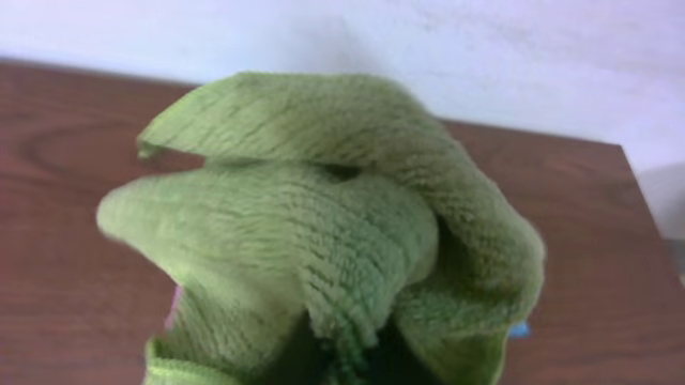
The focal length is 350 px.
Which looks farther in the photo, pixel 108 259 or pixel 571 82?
pixel 571 82

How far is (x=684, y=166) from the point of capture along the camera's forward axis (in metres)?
0.617

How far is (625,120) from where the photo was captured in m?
0.515

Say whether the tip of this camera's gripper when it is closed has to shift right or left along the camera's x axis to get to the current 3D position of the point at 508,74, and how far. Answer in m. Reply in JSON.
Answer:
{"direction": "right", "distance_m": 0.216}

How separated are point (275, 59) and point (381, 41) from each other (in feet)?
0.407

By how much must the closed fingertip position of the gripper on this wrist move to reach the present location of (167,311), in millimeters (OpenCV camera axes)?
(-154, 73, 214)

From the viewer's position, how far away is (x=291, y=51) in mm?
398

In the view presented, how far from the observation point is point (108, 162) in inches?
13.87

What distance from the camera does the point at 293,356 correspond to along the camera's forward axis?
6.3cm

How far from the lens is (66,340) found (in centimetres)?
28.3

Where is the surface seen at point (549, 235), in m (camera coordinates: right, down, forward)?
(0.268, 0.057, 0.440)

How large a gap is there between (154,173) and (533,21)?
441 mm

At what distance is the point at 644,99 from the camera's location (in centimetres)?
48.2

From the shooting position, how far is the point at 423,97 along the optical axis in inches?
18.32

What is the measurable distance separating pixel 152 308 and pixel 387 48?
0.364 meters

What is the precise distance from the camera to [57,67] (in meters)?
0.383

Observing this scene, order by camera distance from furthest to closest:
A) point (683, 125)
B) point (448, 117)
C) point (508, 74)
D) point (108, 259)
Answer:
point (683, 125) → point (448, 117) → point (508, 74) → point (108, 259)

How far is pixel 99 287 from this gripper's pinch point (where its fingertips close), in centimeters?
30.2

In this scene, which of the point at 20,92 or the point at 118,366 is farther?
the point at 20,92

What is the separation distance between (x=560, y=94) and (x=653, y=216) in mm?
231

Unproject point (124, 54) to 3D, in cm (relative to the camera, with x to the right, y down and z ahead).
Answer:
(-23.9, -15.3, 38.3)

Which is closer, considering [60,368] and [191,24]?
[60,368]

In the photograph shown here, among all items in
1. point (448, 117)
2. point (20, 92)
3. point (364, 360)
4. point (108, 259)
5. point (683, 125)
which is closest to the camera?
point (364, 360)

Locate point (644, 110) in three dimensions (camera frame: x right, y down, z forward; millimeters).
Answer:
(444, -117, 500)

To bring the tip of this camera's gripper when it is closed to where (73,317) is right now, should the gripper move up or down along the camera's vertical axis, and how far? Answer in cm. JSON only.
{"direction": "down", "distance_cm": 7.2}

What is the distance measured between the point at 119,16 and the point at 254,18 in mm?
137

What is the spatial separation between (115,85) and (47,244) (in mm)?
188
